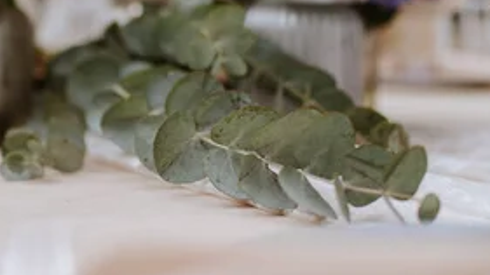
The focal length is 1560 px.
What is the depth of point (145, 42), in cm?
85.8
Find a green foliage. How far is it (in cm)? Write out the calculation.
Pixel: (218, 115)
Endpoints: (51, 77), (424, 164)
Apparent size = sqrt((424 - 51)^2 + (164 - 77)^2) = 383 px
Actual size: about 18.7 cm
Distance from the camera = focal length * actual size / apparent size = 1560 * 18.7 / 383 = 76.2 cm
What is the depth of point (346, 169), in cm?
66.8
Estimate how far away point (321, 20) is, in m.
0.883
